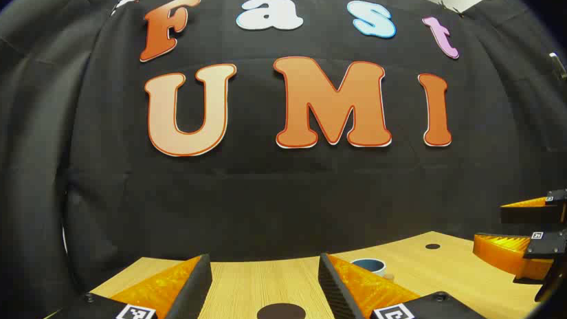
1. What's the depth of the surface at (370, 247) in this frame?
Approximately 68.5 centimeters
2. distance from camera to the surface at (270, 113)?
Approximately 66.7 centimeters
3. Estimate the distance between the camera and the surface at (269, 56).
Approximately 66.6 centimeters
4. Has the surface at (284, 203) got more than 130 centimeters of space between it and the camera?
Nope
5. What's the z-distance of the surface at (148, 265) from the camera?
Approximately 52.3 centimeters
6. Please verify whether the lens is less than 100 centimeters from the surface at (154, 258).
Yep
